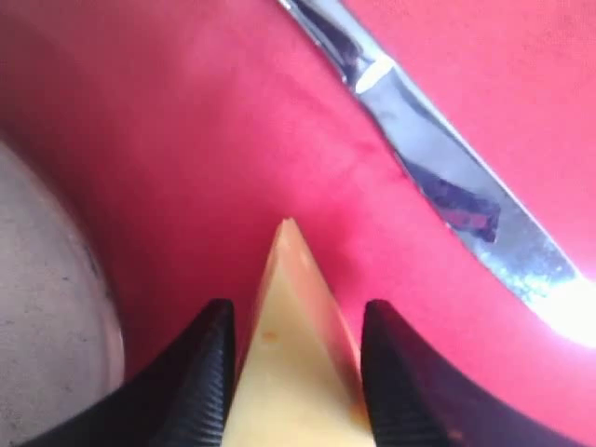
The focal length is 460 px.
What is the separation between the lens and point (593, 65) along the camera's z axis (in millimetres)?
100

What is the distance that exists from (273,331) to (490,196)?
0.062 metres

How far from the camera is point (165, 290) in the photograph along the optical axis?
0.130m

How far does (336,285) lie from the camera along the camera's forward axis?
0.126m

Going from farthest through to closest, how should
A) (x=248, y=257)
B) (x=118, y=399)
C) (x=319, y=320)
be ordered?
(x=248, y=257) > (x=319, y=320) > (x=118, y=399)

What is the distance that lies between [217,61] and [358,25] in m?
0.033

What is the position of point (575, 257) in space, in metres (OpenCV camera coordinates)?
(0.071, 0.013, 0.118)

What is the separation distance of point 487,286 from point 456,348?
0.071 feet

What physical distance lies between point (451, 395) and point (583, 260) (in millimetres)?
67

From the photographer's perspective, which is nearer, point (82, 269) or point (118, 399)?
point (118, 399)

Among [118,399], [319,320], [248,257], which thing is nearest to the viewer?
[118,399]

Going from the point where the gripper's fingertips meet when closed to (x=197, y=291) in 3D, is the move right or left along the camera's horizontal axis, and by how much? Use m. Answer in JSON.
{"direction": "left", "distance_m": 0.027}

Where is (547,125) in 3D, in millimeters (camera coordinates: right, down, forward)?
(57, -18, 106)

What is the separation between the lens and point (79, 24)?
4.13 inches

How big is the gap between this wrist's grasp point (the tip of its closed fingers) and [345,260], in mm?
22

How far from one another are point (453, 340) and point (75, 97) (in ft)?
0.388

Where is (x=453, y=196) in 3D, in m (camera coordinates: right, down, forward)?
(0.039, -0.002, 0.114)

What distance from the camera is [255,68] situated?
106 millimetres

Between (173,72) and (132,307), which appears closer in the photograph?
(173,72)

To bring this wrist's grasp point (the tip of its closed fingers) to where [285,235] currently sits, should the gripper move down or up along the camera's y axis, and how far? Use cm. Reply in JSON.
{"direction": "up", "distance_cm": 2.4}

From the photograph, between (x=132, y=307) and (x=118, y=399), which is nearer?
(x=118, y=399)

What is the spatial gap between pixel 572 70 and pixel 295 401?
9.4cm

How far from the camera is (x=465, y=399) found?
73mm

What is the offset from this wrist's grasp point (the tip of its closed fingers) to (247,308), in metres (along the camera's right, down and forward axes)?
(-0.013, -0.003, 0.010)

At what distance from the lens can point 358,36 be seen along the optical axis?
10.1 centimetres

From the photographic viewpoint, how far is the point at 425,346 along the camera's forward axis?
0.092 metres

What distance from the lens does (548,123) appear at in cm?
10.6
